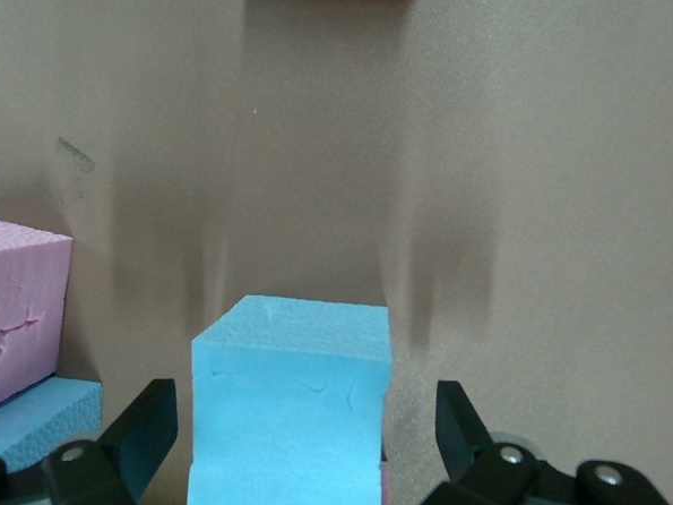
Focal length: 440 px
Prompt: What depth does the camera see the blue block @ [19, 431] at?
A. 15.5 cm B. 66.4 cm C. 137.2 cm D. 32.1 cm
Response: A

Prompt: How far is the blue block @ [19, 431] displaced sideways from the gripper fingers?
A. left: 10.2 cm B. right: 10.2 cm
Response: A

